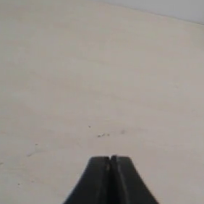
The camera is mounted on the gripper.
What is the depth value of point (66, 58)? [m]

Looks like 0.482 meters.

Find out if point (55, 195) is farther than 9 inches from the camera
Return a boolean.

true

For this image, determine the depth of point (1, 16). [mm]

Close to 541 millimeters.

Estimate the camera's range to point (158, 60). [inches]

Looks like 20.5 inches.

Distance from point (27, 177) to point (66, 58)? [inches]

Estimated: 8.0 inches.

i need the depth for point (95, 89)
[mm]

Depth: 438 millimeters.

